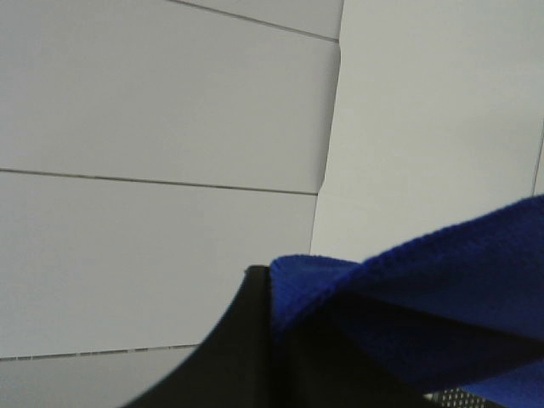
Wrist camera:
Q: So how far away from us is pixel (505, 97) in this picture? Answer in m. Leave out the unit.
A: 0.641
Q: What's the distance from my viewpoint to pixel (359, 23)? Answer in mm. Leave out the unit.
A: 1015
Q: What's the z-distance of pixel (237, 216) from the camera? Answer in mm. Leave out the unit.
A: 1023
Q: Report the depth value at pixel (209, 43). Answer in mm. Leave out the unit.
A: 958
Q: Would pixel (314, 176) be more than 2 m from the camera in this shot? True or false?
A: False
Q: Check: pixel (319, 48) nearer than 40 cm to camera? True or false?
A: False
